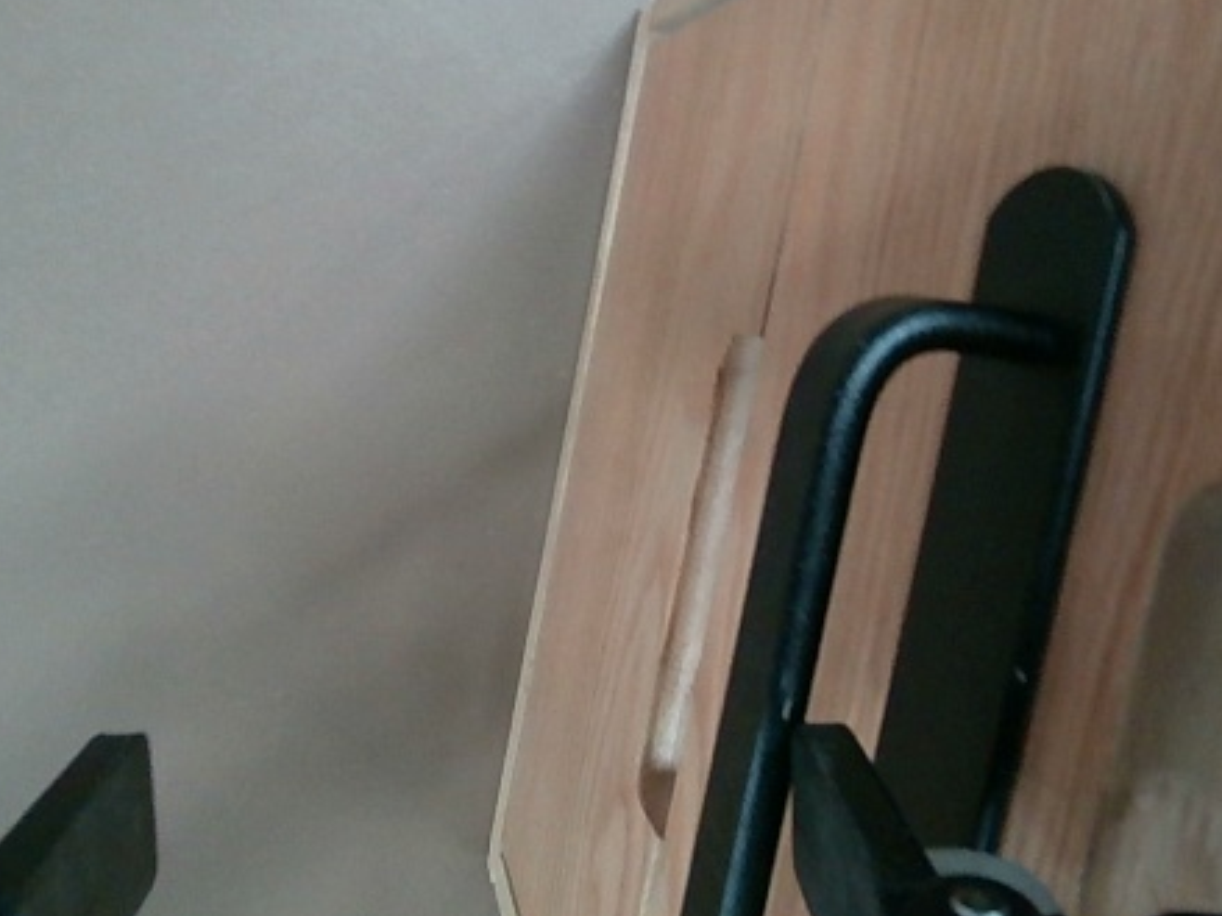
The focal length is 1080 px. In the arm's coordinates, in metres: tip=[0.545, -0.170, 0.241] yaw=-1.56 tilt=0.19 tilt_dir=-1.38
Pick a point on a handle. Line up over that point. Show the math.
Handle: pixel (736, 391)
Spot straight below the gripper: (384, 419)
Offset right in the picture ≈ 0.070 m
Offset up in the picture ≈ 0.031 m
Picture right, in the arm's axes = (cos(yaw), sin(yaw)) = (cos(-1.56), sin(-1.56)) = (0.011, -1.000)
Picture up, in the arm's axes = (-sin(yaw), cos(yaw)) = (1.000, 0.011)
Move = offset right · picture right + offset up · picture up = 0.070 · (0.011, -1.000) + 0.031 · (1.000, 0.011) = (0.032, -0.070) m
Goal = tip + move = (0.545, -0.170) + (0.032, -0.070) = (0.577, -0.240) m
Distance to move = √(0.032² + (-0.070)²) = 0.077 m
Lined up to begin with (within 0.02 m)? 0.077 ≥ 0.02, so no
